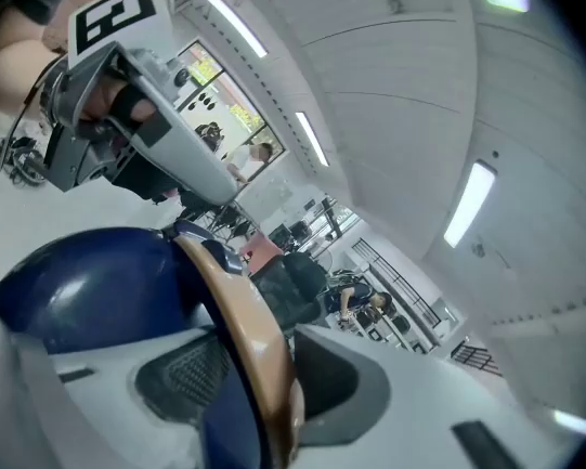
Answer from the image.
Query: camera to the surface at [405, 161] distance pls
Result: 1.81 meters.
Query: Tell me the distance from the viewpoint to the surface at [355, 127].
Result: 2.07 meters.
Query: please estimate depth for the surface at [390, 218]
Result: 3.05 meters.
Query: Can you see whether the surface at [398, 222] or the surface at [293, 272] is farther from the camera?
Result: The surface at [398, 222].
